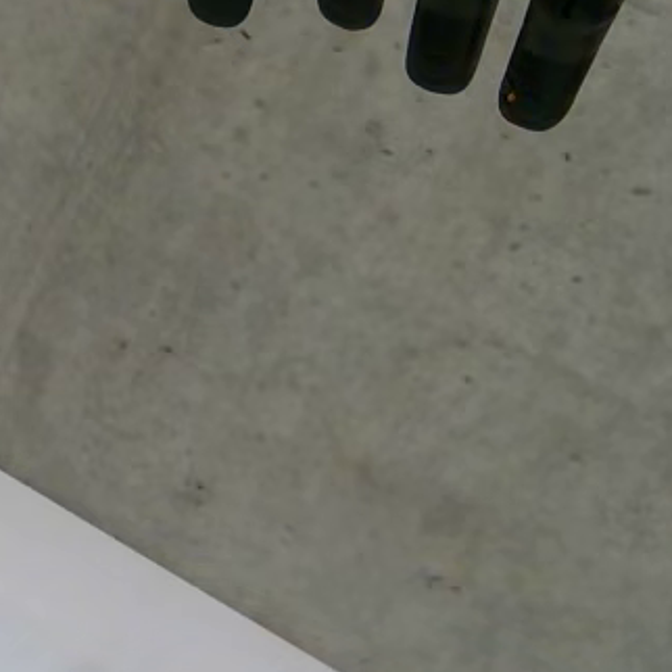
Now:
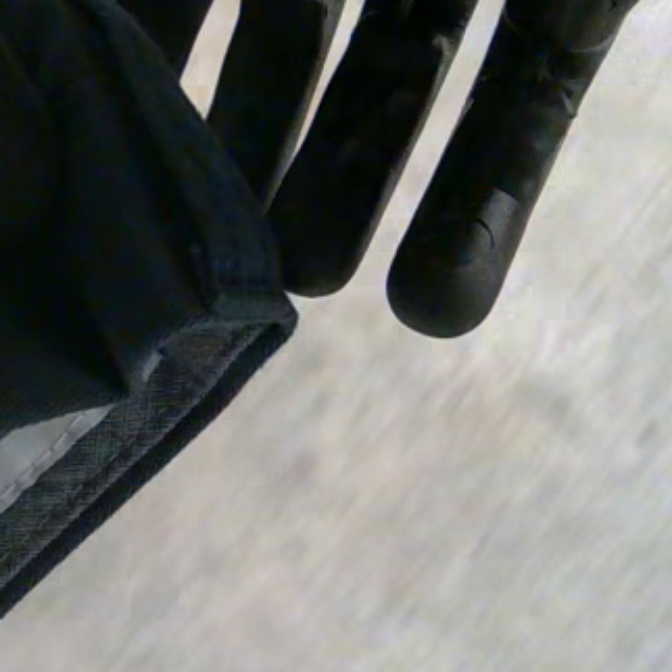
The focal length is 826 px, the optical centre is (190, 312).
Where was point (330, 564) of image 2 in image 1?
[428, 220]
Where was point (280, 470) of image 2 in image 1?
[351, 148]
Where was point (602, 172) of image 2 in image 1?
out of view
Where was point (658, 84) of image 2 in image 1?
out of view
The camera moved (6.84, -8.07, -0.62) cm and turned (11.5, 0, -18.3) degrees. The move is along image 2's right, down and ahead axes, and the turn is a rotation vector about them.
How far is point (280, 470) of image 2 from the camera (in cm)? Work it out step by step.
Match in image 1: (351, 148)
Lens distortion: small
Without the rotation = (351, 148) rotated by (-11.5, 0, 18.3) degrees = (366, 371)
Parallax in y = 371 − 470 = -99 px
Pixels from centre = 371 − 312 = 59 px
Depth = (focal length × move down − pixels from centre × move ahead) ÷ parallax = (826 × (-8.07) − 59 × (-0.62)) ÷ (-99) = (-6665.82 − (-36.58)) ÷ (-99) = -6629.24 ÷ (-99) = 67.0 cm
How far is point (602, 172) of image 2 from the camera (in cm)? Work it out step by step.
Match in image 1: out of view, so can't triangulate
Depth by eye ≈ 65.6 cm
